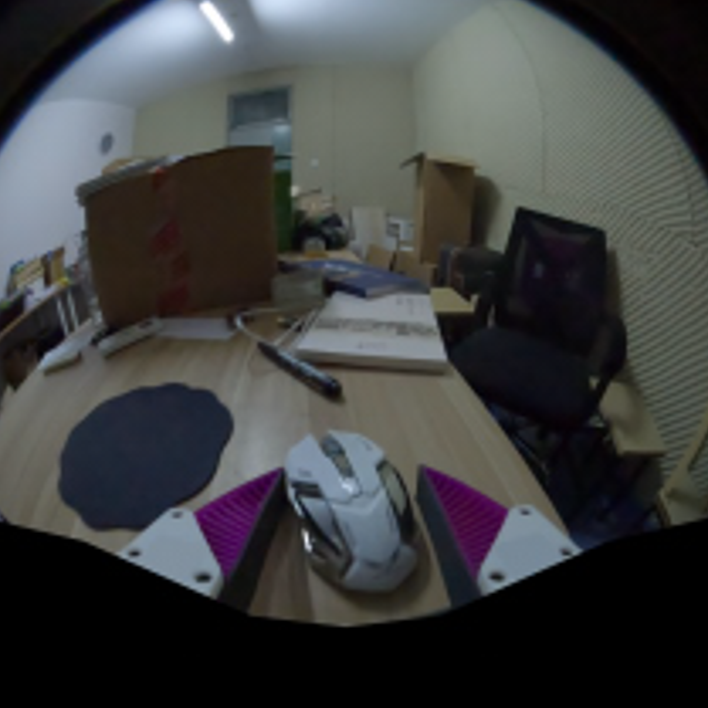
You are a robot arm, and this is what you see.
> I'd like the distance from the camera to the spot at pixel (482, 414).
10.3 in.
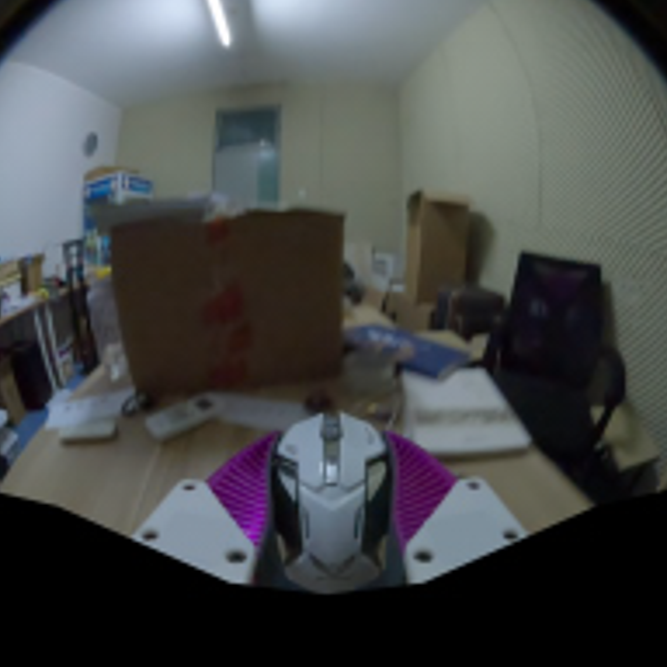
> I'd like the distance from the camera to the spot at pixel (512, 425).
15.2 in.
